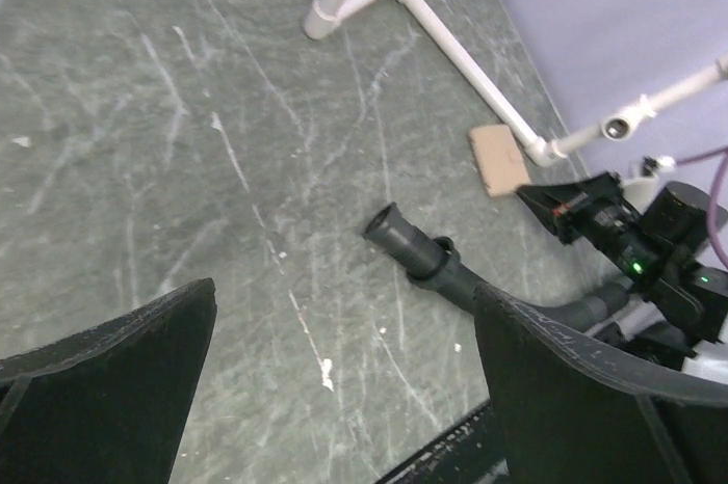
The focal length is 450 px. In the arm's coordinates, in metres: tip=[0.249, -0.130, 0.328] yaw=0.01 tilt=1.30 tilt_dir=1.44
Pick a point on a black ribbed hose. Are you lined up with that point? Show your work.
Black ribbed hose: pixel (427, 256)
Spot straight below the gripper: (197, 367)
Offset right in the picture ≈ 0.225 m
Offset up in the picture ≈ 0.131 m
Picture right, in the arm's axes = (cos(yaw), sin(yaw)) = (cos(0.01), sin(0.01)) = (1.000, 0.010)
Picture up, in the arm's axes = (-sin(yaw), cos(yaw)) = (-0.010, 1.000)
Move = offset right × picture right + offset up × picture up = 0.225 × (1.000, 0.010) + 0.131 × (-0.010, 1.000) = (0.224, 0.133) m
New position = tip + move = (0.249, -0.130) + (0.224, 0.133) = (0.473, 0.003) m
Length of the move = √(0.224² + 0.133²) = 0.261 m
Lined up (within 0.02 m)? 0.261 ≥ 0.02, so no
